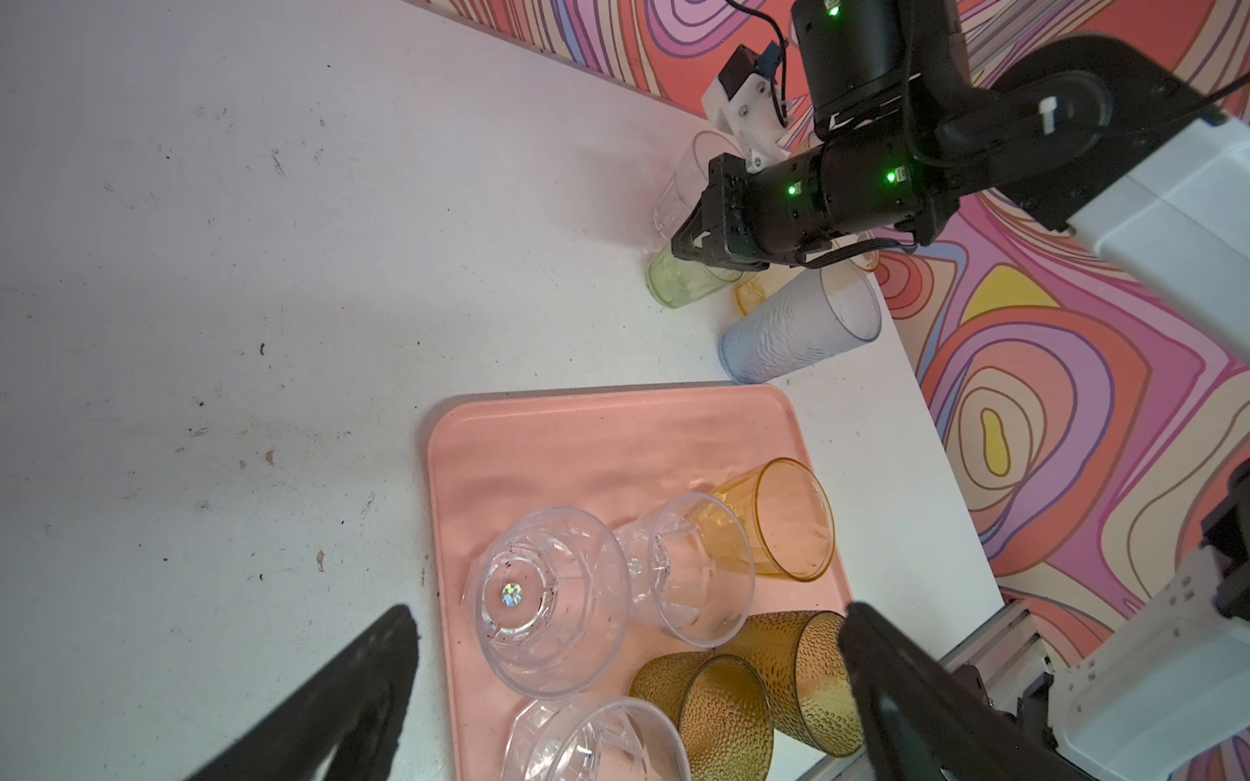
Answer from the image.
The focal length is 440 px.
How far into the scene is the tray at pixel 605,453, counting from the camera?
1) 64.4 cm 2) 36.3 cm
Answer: 2
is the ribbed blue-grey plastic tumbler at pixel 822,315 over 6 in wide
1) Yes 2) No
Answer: 2
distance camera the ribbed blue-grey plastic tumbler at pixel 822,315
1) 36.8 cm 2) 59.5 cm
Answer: 1
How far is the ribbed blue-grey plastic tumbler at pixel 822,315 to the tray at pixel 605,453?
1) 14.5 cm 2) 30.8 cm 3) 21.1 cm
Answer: 3
